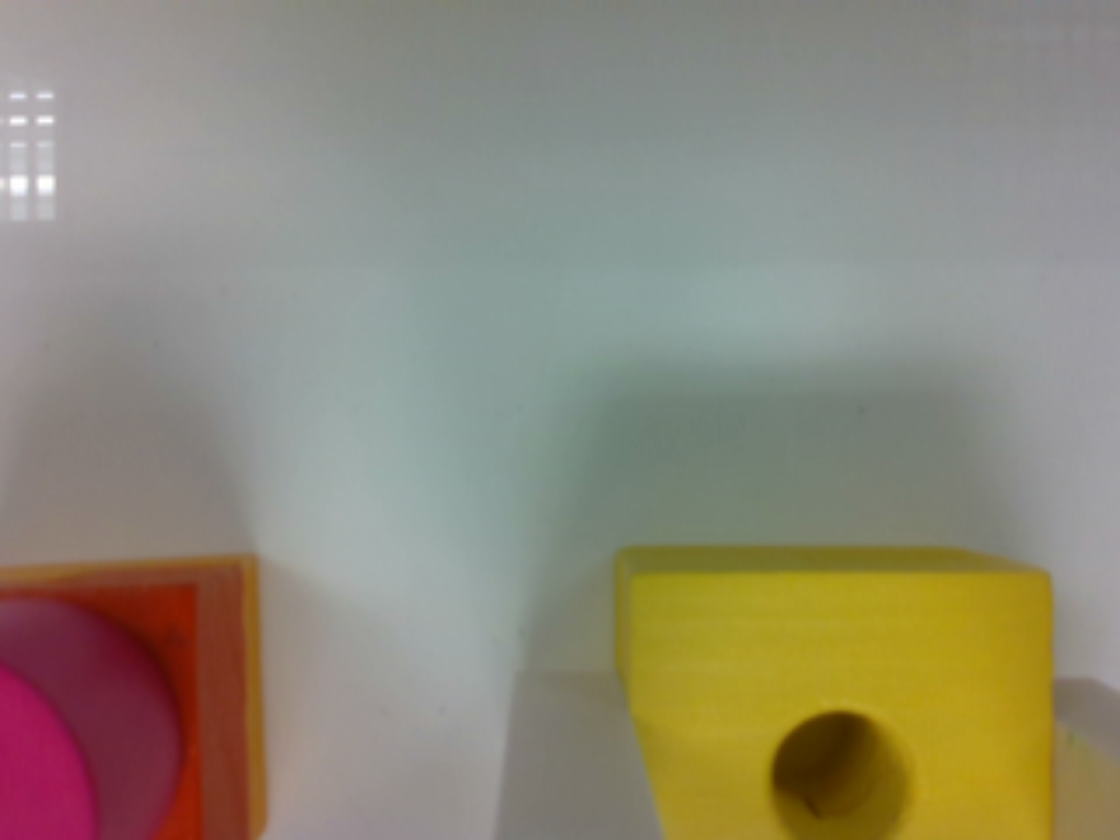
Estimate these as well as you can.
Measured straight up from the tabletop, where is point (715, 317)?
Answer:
Around 0 millimeters
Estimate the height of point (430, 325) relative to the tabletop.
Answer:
Around 0 millimeters
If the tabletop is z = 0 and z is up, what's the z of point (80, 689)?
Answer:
Around 45 millimeters
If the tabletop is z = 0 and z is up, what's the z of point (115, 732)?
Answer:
Around 44 millimeters
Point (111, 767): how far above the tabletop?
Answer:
Around 47 millimeters
